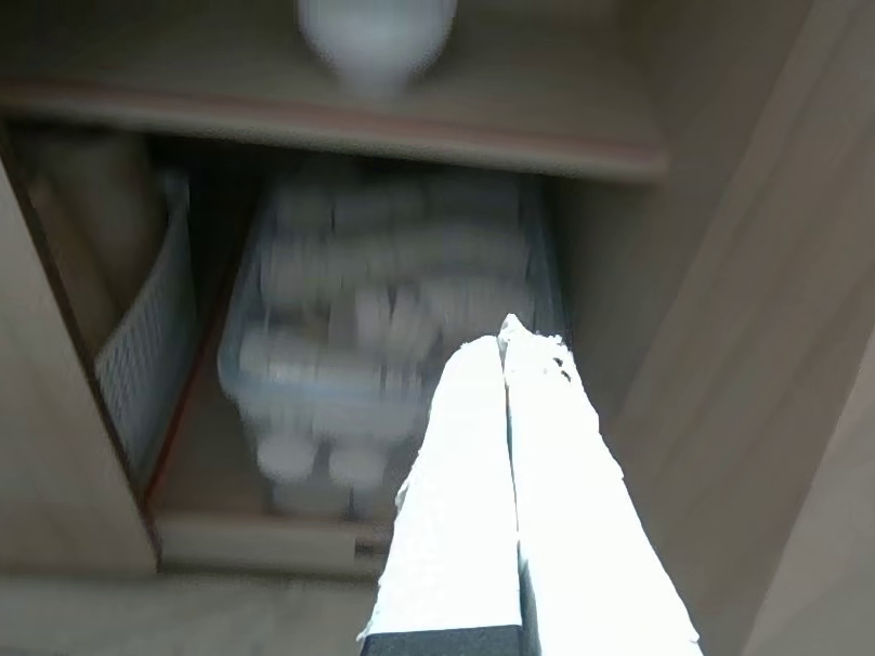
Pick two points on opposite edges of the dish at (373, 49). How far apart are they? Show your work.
Physical size ≈ 8.9 cm
Edge pixels: (312, 49), (442, 49)
Size in the image = 442 - 312 = 130 px
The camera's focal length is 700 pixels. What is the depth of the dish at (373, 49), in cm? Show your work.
Depth = focal length × physical size / size in the image = 700 × 8.9 / 130 = 47.9 cm
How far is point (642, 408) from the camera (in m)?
0.499
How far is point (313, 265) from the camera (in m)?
0.701
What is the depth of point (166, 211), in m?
0.754
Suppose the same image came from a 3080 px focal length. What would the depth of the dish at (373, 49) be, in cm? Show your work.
Depth = focal length × physical size / size in the image = 3080 × 8.9 / 130 = 210.9 cm
